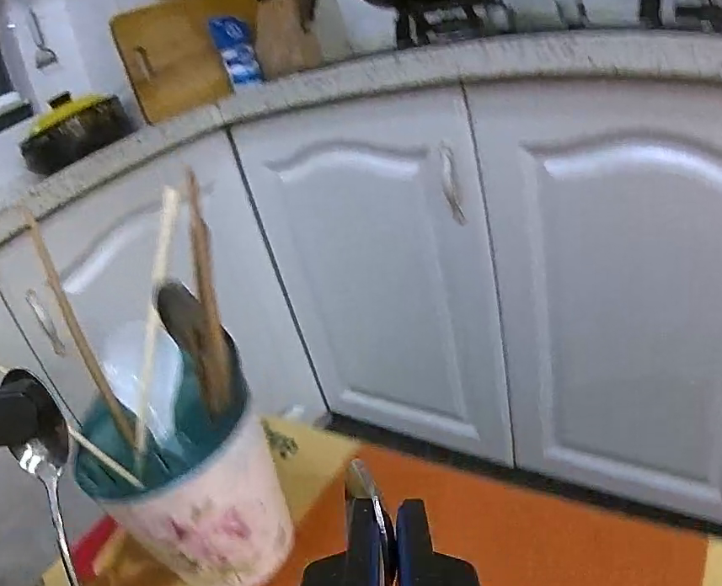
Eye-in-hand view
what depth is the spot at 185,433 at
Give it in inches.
12.2 inches
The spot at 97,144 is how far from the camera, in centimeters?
96.4 centimeters
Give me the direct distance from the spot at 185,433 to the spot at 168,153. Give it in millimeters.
599 millimeters
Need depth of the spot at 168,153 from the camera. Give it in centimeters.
77.8 centimeters
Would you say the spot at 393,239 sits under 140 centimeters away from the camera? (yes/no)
yes
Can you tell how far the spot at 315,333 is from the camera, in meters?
1.033 meters
